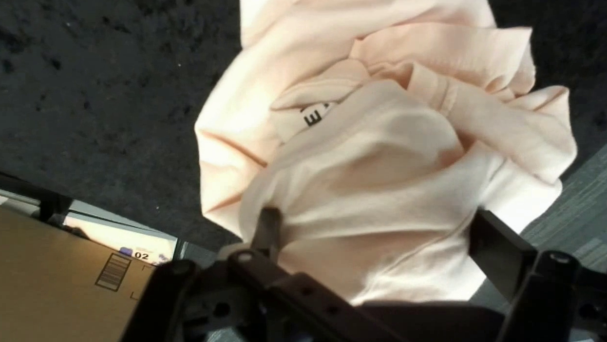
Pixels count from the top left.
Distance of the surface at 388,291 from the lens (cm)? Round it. Measured from the camera, the surface at 388,291 is 15 centimetres away.
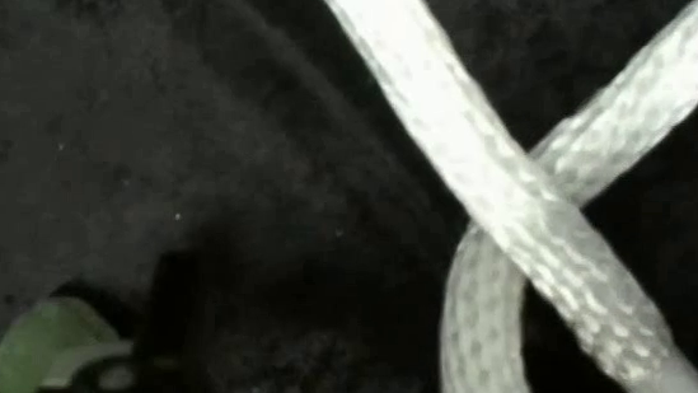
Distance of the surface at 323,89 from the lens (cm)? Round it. Measured from the camera, the surface at 323,89 is 17 centimetres away.
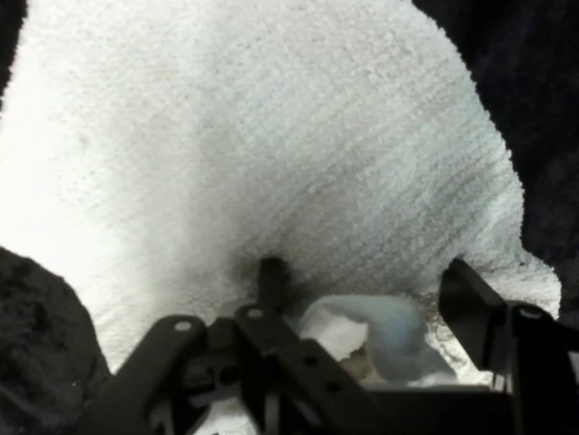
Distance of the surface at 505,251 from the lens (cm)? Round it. Measured from the camera, the surface at 505,251 is 17 centimetres away.
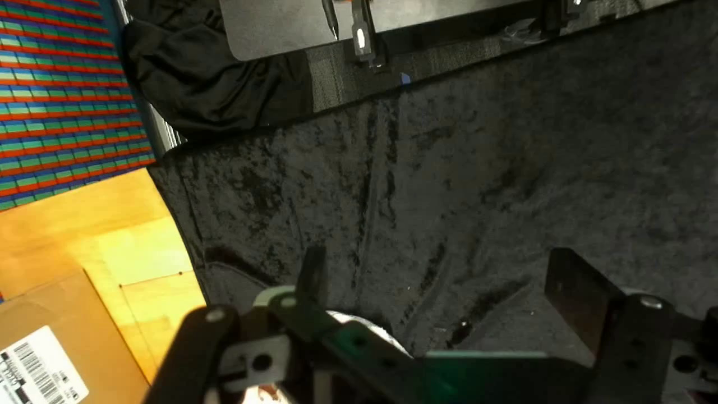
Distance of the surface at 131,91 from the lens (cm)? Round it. Measured from the camera, the surface at 131,91 is 136 centimetres away.
